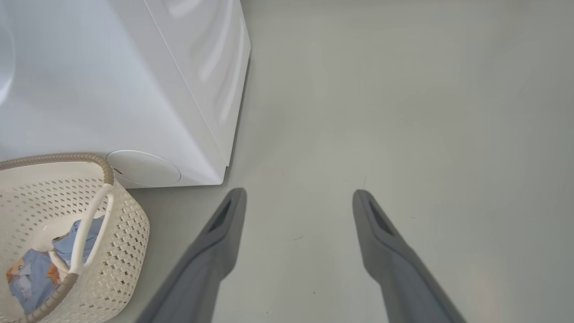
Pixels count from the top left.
* **point (x=30, y=51) distance to camera:** 23.8 cm
* **camera-to-point (x=27, y=78) distance:** 26.4 cm
* **farther item, point (x=314, y=166) vs point (x=239, y=273):** point (x=314, y=166)
* **direct distance point (x=544, y=99)–point (x=314, y=166):** 42.1 cm
* **point (x=139, y=241) vs point (x=544, y=99) nearer camera:** point (x=139, y=241)
* **d(point (x=465, y=166), point (x=27, y=78)):** 56.1 cm
* **lens-to-point (x=465, y=166) distance:** 40.0 cm
